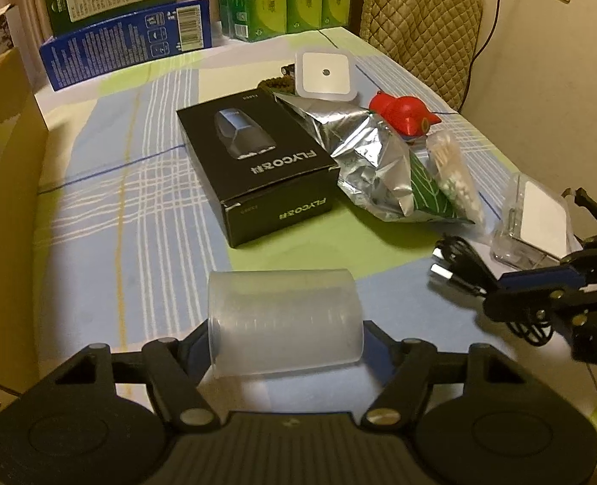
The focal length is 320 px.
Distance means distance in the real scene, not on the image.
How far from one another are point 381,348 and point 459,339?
88 millimetres

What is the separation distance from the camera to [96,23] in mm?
316

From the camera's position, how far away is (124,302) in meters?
0.177

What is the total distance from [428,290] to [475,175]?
15.2cm

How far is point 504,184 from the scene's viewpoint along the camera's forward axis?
0.885 feet

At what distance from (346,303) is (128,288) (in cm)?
13.8

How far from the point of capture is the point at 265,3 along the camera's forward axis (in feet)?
1.331

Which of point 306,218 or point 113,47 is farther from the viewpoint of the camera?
point 113,47

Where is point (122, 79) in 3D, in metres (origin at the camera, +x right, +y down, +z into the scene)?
(-0.252, -0.237, 0.364)

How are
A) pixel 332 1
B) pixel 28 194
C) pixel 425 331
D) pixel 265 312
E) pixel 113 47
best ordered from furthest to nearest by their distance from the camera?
1. pixel 332 1
2. pixel 113 47
3. pixel 28 194
4. pixel 425 331
5. pixel 265 312

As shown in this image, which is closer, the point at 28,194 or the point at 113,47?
the point at 28,194

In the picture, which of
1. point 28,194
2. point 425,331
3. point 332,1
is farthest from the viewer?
point 332,1

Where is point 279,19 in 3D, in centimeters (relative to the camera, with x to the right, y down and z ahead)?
(-3.0, -38.2, 44.7)

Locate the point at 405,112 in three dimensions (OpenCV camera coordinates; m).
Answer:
(0.099, -0.119, 0.264)

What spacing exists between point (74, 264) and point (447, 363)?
0.235 metres

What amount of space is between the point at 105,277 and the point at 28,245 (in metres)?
0.087

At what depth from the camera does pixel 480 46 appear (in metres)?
0.683

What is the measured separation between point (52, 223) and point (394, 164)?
0.907 ft

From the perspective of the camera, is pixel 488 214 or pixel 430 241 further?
pixel 488 214

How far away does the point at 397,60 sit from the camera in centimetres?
67.3

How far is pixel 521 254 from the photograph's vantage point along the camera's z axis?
195 mm

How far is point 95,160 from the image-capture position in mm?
259

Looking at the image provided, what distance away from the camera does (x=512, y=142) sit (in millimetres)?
718
